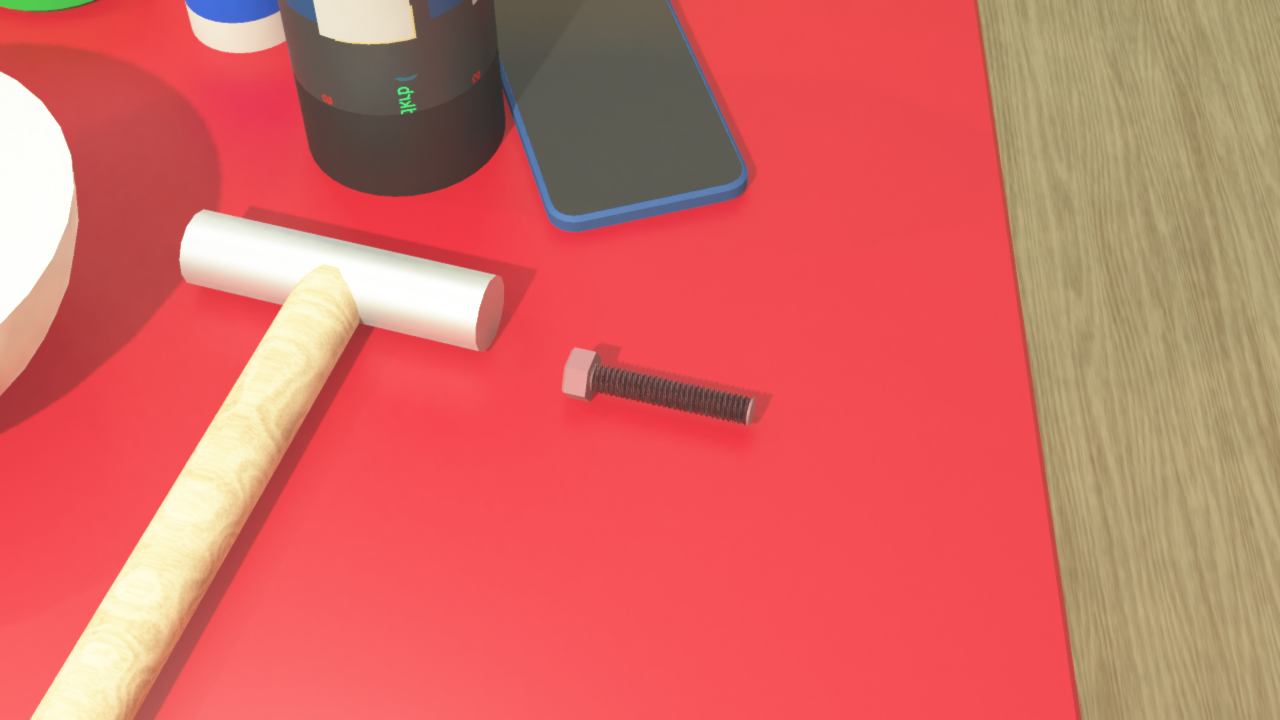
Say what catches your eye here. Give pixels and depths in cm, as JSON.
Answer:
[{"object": "bolt", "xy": [650, 389], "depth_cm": 61.0}]

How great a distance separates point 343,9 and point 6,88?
119mm

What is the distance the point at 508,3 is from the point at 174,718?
332 mm

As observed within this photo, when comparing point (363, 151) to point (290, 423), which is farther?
point (363, 151)

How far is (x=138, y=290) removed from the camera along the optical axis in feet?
2.164

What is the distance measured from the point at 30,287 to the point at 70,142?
0.530ft

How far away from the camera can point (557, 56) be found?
2.383ft

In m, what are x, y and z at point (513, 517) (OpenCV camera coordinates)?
(-0.040, 0.050, 0.590)

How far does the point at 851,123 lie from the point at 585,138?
0.336 feet

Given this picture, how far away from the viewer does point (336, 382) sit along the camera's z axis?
629 millimetres

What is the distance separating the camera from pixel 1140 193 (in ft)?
6.577

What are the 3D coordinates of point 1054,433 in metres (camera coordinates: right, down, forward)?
(0.400, 0.071, 1.790)

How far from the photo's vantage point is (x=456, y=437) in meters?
0.612

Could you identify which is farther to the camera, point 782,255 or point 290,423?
point 782,255

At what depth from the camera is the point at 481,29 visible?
0.657m

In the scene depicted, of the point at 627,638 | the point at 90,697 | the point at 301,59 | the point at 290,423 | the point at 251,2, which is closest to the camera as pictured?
the point at 90,697

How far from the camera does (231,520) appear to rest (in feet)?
1.871

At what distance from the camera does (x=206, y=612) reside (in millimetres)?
569
